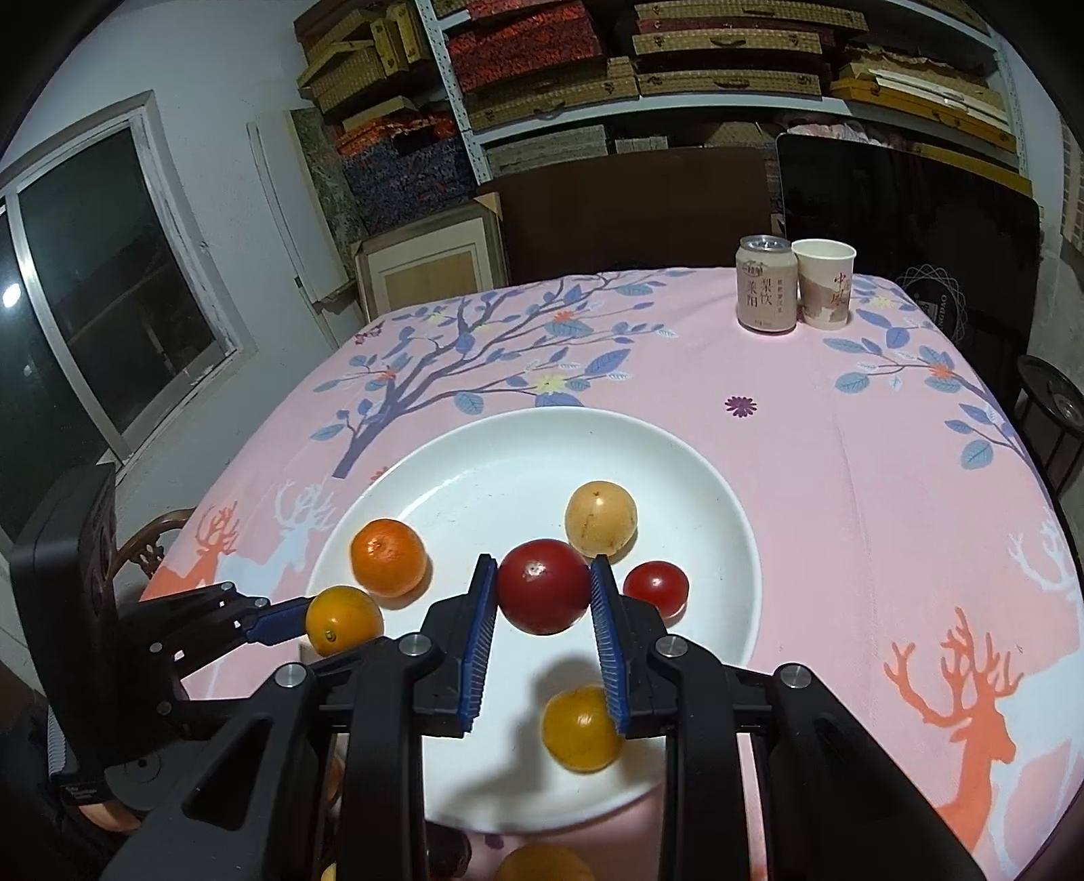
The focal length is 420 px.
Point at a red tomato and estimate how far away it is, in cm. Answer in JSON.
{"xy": [543, 587], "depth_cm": 11.0}
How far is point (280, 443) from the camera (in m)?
0.440
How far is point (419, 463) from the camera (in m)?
0.293
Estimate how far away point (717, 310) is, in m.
0.415
